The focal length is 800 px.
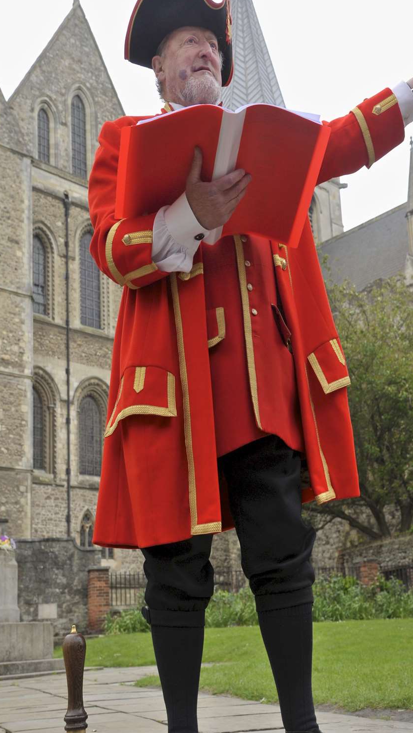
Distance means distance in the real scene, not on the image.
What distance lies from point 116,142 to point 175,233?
55 centimetres

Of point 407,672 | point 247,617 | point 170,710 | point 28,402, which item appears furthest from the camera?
point 28,402

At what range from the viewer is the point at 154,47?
2670 millimetres

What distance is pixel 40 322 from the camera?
2748 centimetres

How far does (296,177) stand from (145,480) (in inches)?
36.8

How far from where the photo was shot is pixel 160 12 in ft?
8.56

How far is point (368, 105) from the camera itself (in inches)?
98.5

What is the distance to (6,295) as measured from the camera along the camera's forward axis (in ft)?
84.0

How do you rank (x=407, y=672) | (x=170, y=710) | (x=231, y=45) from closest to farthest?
(x=170, y=710)
(x=231, y=45)
(x=407, y=672)

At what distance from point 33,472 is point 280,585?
80.6 ft

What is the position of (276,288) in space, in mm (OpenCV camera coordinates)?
(219, -246, 2512)

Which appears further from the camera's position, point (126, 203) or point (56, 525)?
point (56, 525)

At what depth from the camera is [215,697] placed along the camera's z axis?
5.13 metres

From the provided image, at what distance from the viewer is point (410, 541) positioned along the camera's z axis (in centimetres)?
2050

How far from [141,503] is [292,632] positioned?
550 millimetres

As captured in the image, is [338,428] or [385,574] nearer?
[338,428]

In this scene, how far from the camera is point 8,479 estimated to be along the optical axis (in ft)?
79.2

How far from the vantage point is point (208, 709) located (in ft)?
14.2

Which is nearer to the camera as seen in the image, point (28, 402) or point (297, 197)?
point (297, 197)

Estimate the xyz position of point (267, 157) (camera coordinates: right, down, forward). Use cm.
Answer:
(16, -56, 215)

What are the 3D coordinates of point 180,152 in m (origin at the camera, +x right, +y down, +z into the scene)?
(-0.07, -0.56, 2.12)

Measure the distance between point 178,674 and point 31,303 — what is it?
24953 mm

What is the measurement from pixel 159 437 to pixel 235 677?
167 inches
